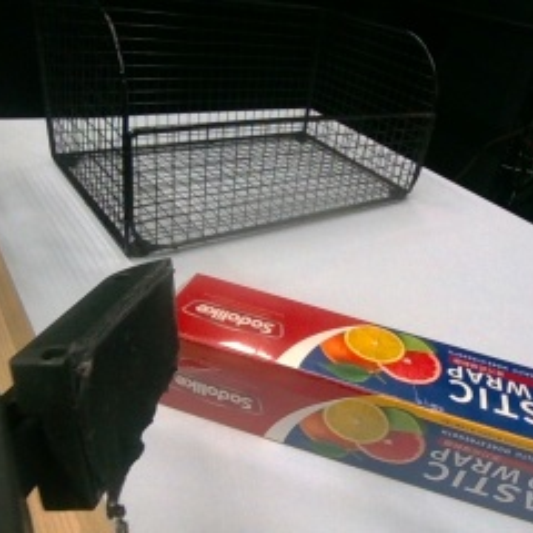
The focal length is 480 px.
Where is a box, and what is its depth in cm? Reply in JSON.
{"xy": [471, 427], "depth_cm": 21.7}
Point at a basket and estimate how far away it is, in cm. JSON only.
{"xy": [176, 143], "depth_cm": 55.0}
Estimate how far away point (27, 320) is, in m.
0.295
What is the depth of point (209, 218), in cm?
43.0
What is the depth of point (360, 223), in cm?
48.2
